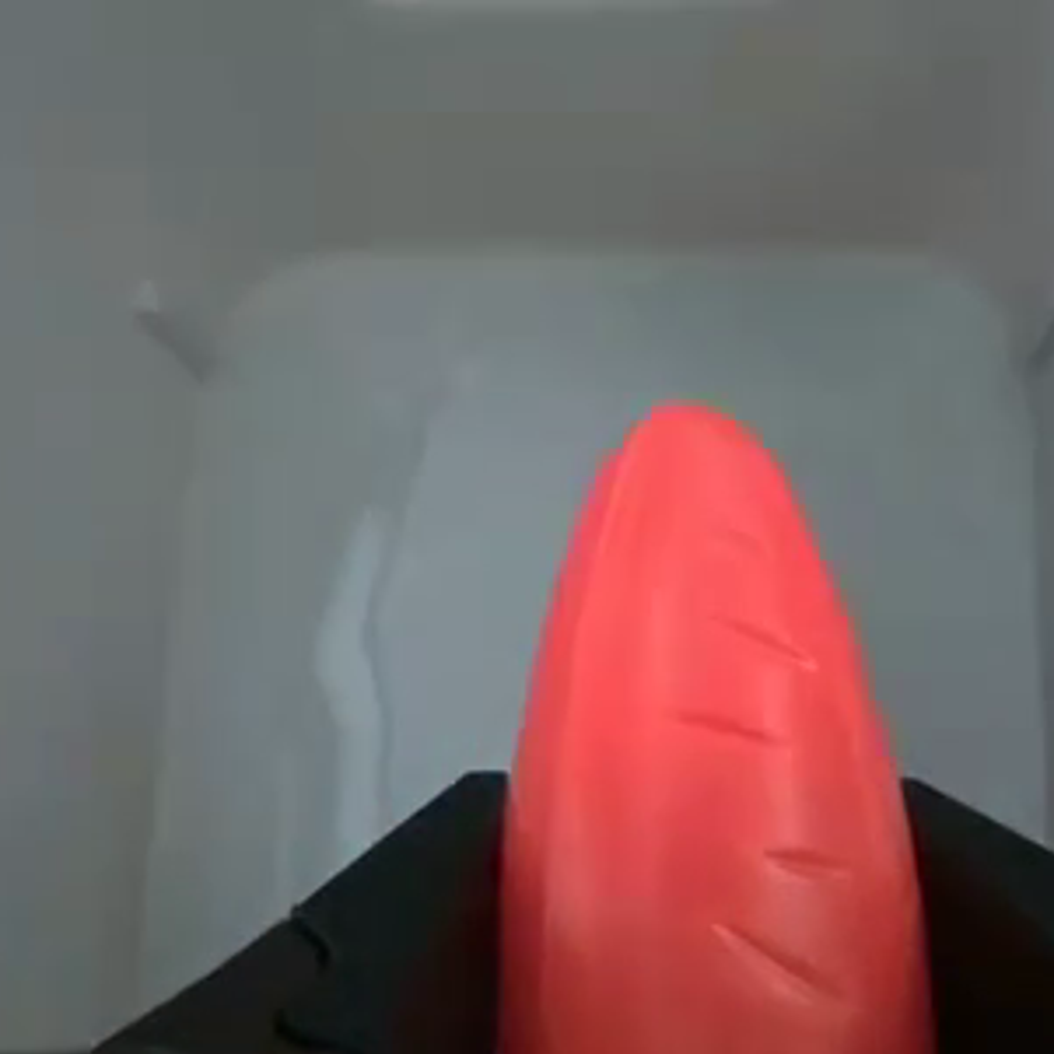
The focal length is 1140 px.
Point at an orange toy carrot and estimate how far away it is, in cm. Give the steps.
Position in the image: (709, 824)
Endpoints: (505, 833), (908, 833)
Span in pixels = 908 - 505 = 403 px
Actual span ~ 3.0 cm
Depth = focal length * actual span / span in pixels = 1140 * 3.0 / 403 = 8.5 cm
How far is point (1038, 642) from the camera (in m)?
0.15
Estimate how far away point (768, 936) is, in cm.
7.6
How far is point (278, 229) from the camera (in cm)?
15.6
